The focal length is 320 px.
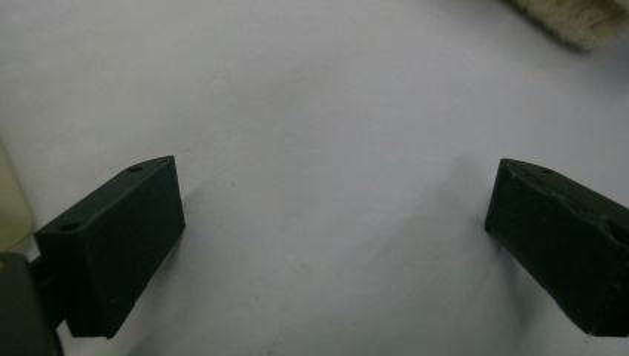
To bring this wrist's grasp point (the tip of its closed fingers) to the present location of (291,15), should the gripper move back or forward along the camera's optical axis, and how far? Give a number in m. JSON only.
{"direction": "forward", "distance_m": 0.025}

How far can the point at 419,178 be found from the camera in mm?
106

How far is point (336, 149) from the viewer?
0.110 meters

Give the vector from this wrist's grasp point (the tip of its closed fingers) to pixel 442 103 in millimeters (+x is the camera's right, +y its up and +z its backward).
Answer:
(38, 30, -8)

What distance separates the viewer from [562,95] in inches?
4.82

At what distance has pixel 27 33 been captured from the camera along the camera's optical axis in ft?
0.422

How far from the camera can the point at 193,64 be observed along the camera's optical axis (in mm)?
124

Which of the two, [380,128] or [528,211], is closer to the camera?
[528,211]

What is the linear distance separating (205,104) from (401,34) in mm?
84

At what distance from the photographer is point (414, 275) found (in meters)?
0.094

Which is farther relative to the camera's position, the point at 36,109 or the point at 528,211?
the point at 36,109

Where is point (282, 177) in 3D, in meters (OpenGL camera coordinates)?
(-0.010, 0.000, -0.105)

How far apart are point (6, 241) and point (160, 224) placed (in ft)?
0.161

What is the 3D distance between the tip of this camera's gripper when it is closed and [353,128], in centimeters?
2.0

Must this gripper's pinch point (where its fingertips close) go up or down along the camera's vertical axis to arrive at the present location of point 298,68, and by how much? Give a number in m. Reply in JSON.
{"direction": "up", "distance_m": 0.044}

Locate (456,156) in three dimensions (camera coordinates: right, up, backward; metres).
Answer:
(0.049, 0.007, -0.110)

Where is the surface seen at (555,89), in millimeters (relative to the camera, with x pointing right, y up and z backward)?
(93, 34, -124)

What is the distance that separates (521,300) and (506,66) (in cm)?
9.0

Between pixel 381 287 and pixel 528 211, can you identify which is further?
pixel 381 287

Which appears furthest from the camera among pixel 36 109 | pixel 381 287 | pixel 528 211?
pixel 36 109

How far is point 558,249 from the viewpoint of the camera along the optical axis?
0.065 meters

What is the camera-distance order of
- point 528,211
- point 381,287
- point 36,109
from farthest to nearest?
point 36,109 > point 381,287 > point 528,211

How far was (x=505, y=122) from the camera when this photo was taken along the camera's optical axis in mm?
117

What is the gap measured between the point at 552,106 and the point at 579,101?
0.44 inches

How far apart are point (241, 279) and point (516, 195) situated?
75mm

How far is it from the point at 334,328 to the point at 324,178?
4.5cm

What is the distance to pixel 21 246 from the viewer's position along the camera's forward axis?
93 millimetres
